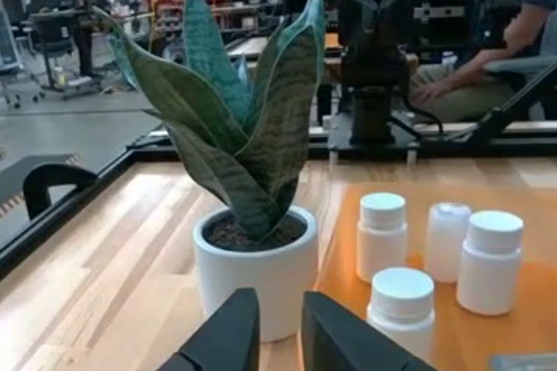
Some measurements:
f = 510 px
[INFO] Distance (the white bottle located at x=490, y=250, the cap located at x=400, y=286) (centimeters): 10.1
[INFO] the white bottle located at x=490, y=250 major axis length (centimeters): 7.7
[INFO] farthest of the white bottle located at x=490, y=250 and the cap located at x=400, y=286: white bottle
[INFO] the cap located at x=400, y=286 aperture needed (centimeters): 3.4
